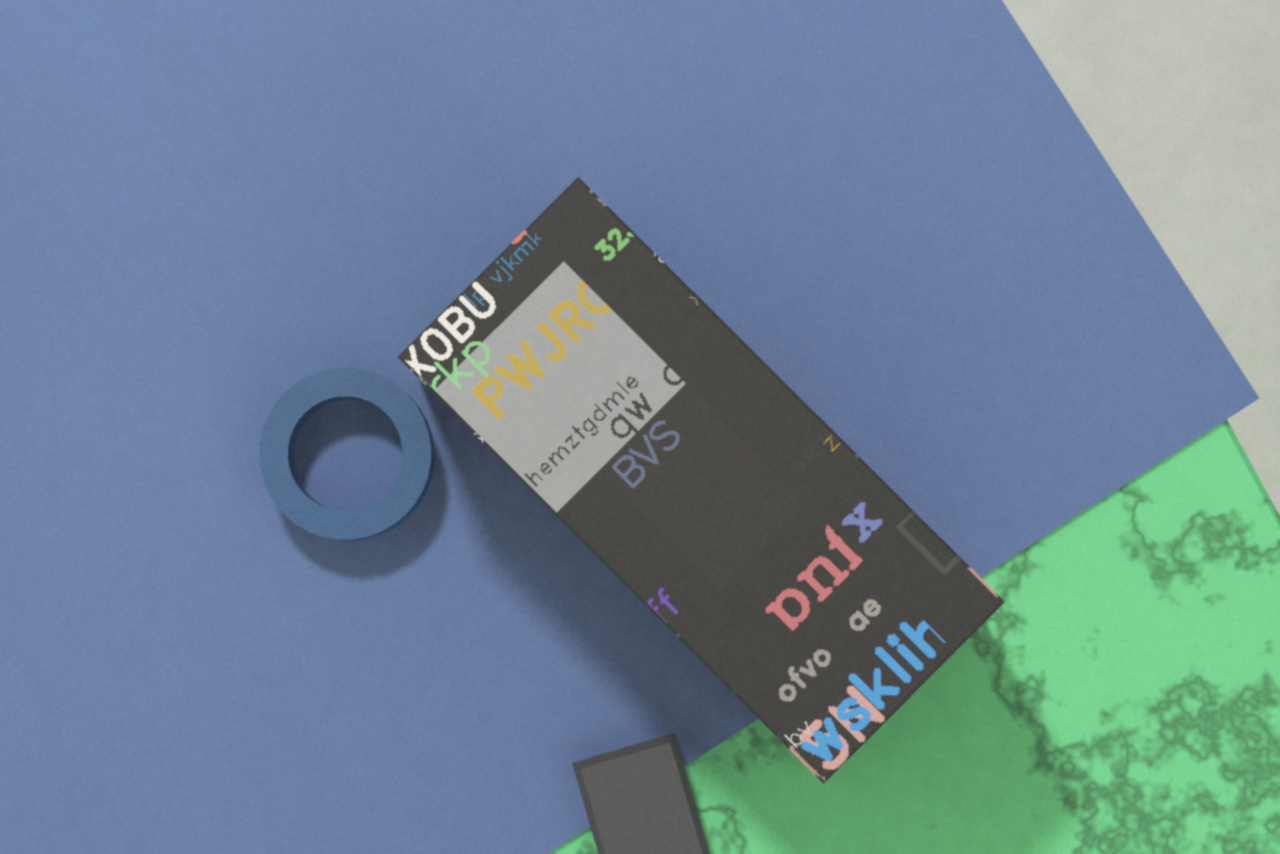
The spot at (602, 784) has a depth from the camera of 108.1 cm.
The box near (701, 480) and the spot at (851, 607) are 5.1 cm apart.
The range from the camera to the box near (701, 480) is 100.5 cm.
